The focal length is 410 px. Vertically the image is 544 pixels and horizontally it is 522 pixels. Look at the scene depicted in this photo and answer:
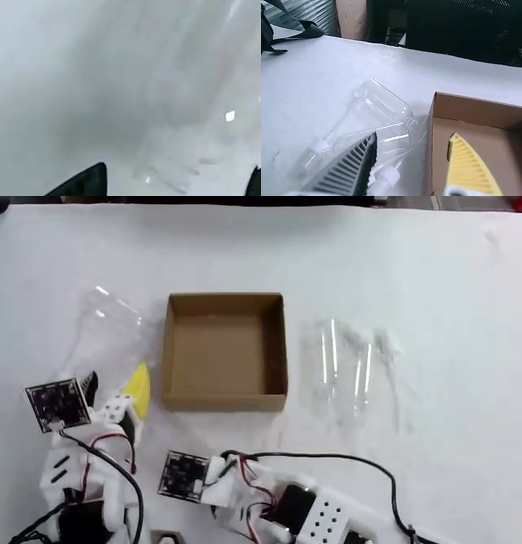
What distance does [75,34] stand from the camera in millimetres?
163

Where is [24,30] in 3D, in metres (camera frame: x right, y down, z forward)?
(-0.040, -0.025, 0.162)

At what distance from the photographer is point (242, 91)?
0.545ft

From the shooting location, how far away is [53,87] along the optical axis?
16.0cm

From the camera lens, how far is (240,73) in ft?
0.547

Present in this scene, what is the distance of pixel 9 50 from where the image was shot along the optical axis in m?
0.161

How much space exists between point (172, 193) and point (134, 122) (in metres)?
0.031

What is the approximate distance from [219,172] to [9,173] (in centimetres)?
8.1

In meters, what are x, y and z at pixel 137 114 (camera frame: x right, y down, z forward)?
(0.003, 0.006, 0.162)

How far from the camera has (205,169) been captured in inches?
6.34

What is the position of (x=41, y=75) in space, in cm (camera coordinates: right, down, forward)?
(-3.4, -0.8, 16.0)

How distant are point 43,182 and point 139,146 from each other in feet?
0.127

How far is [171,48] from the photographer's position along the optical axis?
0.544 ft

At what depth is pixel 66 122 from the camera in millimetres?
159

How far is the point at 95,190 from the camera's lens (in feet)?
0.401

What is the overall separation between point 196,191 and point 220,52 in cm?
5.6

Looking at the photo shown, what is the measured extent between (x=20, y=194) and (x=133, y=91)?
0.191 ft

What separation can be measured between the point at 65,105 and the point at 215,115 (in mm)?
59
